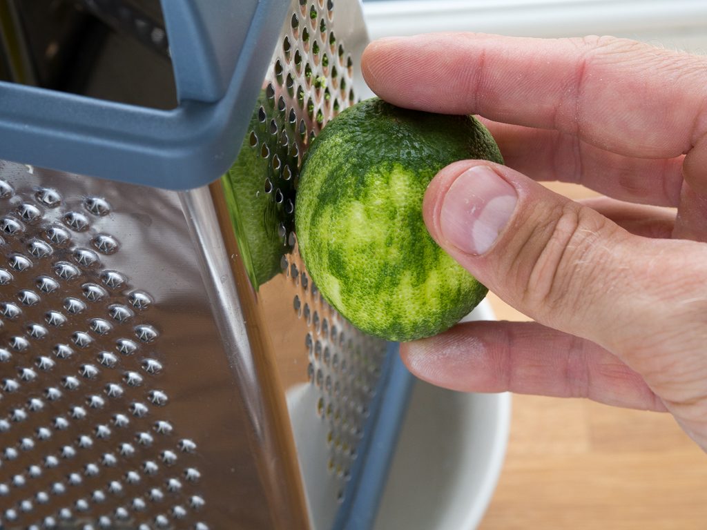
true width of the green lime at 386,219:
2.0 in.
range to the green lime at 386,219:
9.2 in.
